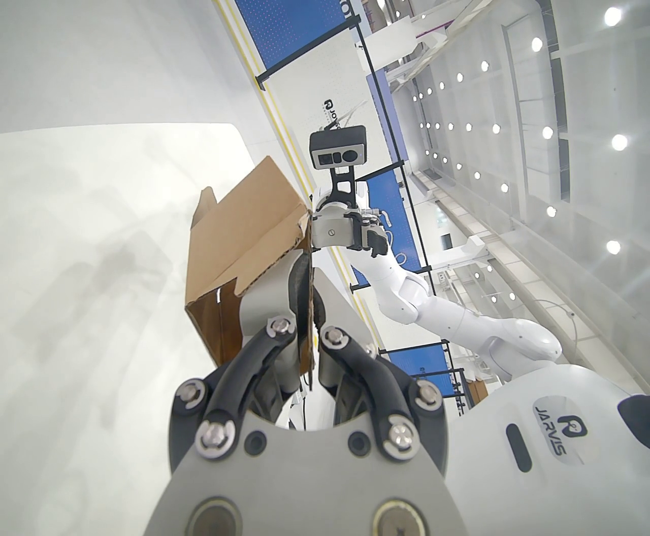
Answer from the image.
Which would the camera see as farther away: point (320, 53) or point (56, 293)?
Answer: point (320, 53)
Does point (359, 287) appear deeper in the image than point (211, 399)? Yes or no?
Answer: Yes.
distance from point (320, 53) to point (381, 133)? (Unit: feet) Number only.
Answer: 3.4
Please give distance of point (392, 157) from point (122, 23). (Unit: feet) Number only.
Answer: 8.8
